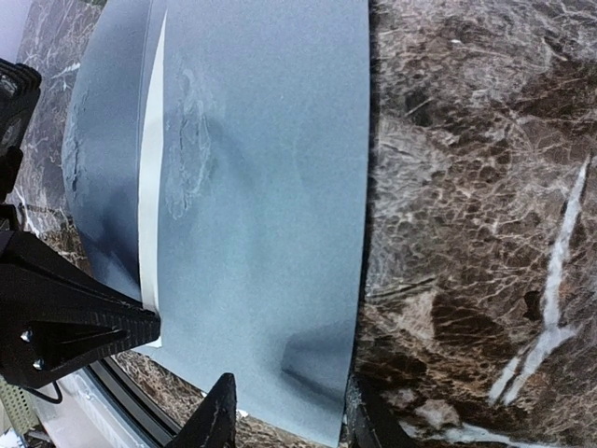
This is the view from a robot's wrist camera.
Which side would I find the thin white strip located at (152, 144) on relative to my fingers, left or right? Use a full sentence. In the photo, the thin white strip located at (152, 144) is found to the left of the gripper.
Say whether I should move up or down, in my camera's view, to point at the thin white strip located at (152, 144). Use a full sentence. To face the thin white strip located at (152, 144) head-on, the arm should shift in its camera frame up.
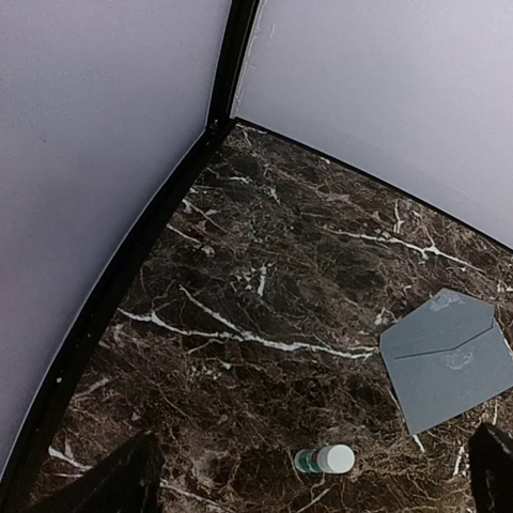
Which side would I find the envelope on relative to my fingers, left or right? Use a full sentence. In the photo, the envelope is found to the right of the gripper.
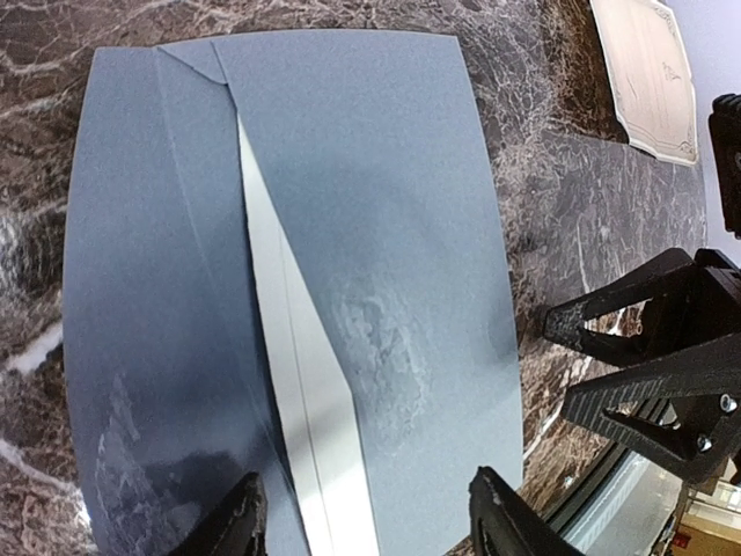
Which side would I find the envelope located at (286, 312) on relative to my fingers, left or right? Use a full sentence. In the photo, the envelope located at (286, 312) is found to the left of the gripper.
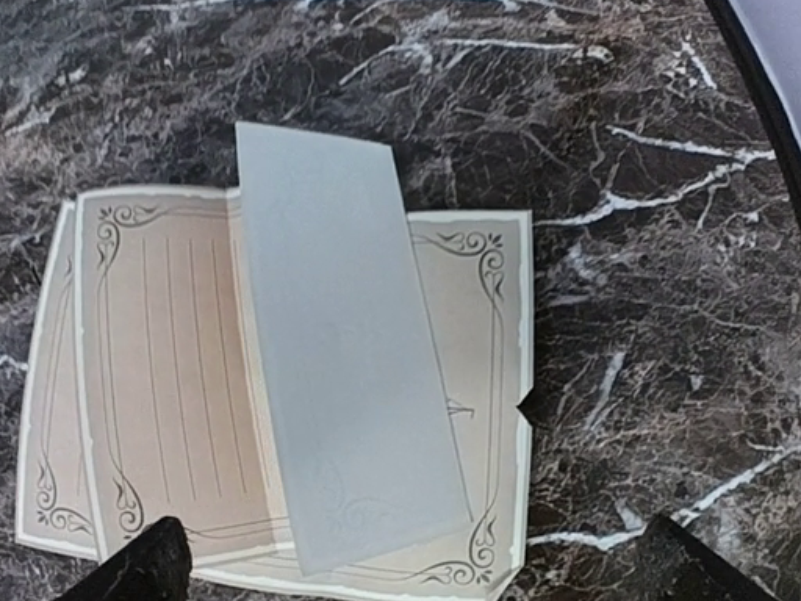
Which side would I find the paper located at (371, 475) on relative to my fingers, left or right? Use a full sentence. In the photo, the paper located at (371, 475) is found to the left of the gripper.
